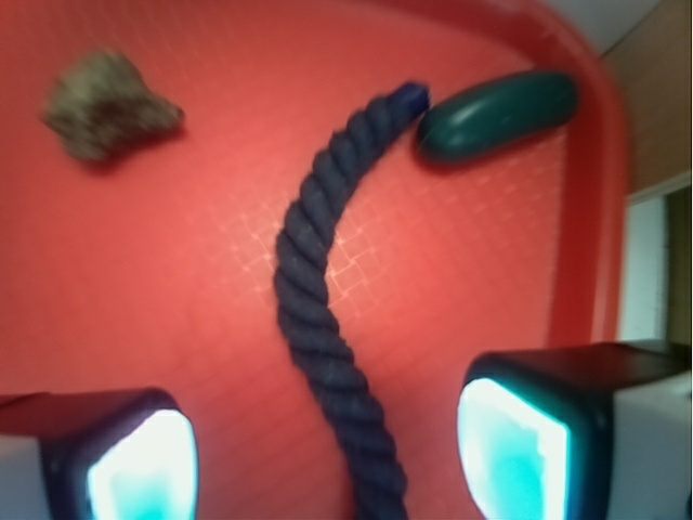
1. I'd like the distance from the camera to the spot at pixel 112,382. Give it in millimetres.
Depth: 111mm.
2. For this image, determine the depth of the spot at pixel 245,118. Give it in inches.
Around 5.1in.
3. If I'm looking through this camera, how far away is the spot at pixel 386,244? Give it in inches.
Estimated at 5.1in.
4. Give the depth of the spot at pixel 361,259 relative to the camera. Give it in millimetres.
126mm, roughly.
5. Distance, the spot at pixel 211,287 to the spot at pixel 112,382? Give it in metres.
Somewhere around 0.044m.
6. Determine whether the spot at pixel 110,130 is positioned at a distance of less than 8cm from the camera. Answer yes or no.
No
